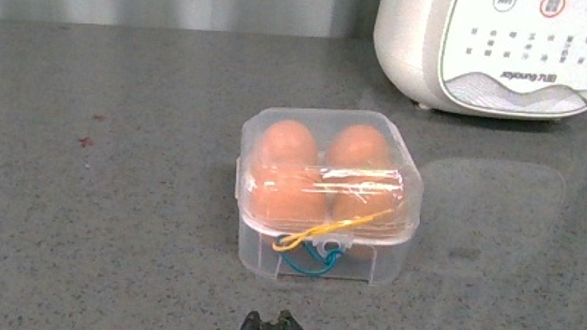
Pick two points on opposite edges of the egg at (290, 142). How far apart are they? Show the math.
Real span ~ 3.6 cm
Opposite edges: (257, 142), (316, 142)
Span in the image = 316 - 257 = 59 px
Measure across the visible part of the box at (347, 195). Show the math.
Real span ~ 9.7 cm
Opposite edges: (237, 189), (420, 199)
Span in the image = sqrt((420 - 237)**2 + (199 - 189)**2) = 183 px
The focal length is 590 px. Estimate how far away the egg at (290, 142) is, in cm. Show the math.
Depth = focal length * real span / span in the image = 590 * 3.6 / 59 = 36.0 cm
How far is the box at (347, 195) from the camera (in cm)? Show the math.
Depth = focal length * real span / span in the image = 590 * 9.7 / 183 = 31.3 cm
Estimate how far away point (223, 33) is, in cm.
74.0
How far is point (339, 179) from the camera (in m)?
0.311
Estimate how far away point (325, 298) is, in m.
0.316
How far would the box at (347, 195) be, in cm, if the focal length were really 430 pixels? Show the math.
Depth = focal length * real span / span in the image = 430 * 9.7 / 183 = 22.8 cm
